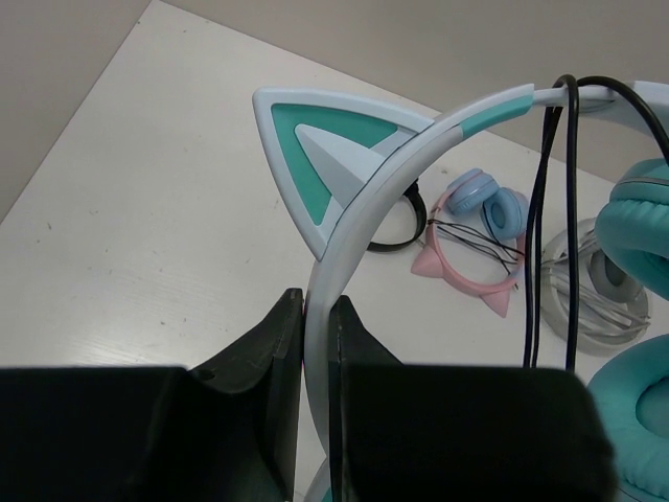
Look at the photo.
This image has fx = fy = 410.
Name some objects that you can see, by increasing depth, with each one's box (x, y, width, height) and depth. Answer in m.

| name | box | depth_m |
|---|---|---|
| pink blue cat-ear headphones | [446, 168, 83, 73] | 0.655 |
| black headband | [367, 180, 61, 73] | 0.657 |
| white gray headphones | [541, 219, 109, 133] | 0.681 |

